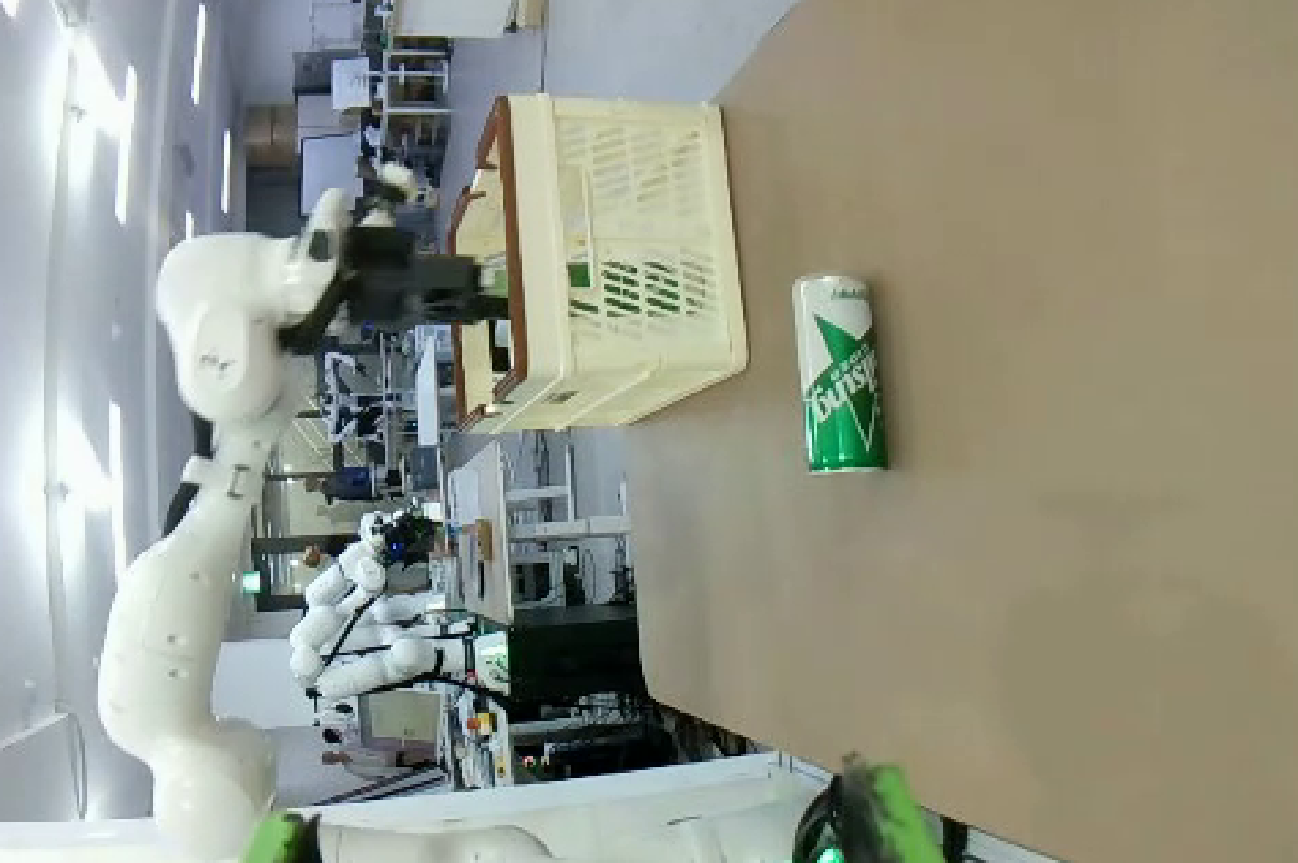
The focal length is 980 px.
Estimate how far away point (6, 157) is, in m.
3.099
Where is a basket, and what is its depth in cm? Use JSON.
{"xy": [597, 217], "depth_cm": 79.5}
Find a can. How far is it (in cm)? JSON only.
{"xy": [832, 304], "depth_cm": 61.7}
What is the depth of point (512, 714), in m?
3.015
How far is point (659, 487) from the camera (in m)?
1.085
